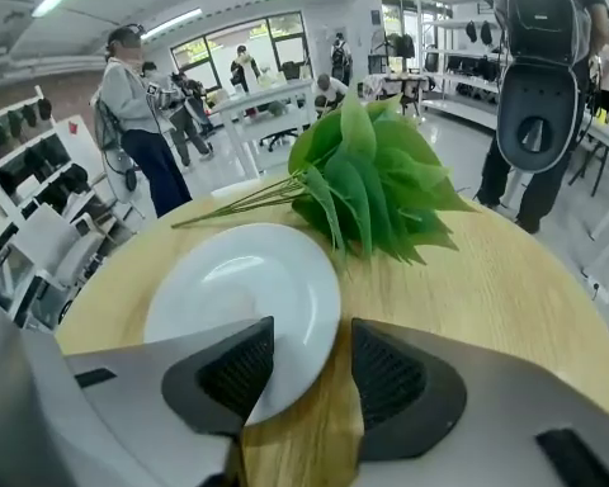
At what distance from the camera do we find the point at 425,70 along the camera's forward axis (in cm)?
195.3

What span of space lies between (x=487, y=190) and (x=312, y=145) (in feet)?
4.267

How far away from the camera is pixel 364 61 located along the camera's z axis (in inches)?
142.64

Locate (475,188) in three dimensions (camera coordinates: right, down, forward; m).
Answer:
(1.312, -0.404, 1.124)

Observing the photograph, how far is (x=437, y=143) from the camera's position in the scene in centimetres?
164.1

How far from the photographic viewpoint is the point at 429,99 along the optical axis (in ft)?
7.652

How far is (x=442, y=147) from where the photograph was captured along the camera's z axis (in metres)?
1.583

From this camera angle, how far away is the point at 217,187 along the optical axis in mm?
1929

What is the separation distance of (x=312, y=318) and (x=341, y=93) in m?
3.207

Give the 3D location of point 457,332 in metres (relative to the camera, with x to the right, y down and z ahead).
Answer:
(0.096, 0.059, 0.096)

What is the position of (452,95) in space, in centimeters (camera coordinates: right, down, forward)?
(261.4, -258.7, 226.5)

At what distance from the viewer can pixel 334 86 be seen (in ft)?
7.308

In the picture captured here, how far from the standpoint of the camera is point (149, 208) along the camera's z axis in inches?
81.56

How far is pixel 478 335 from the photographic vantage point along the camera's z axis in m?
0.085
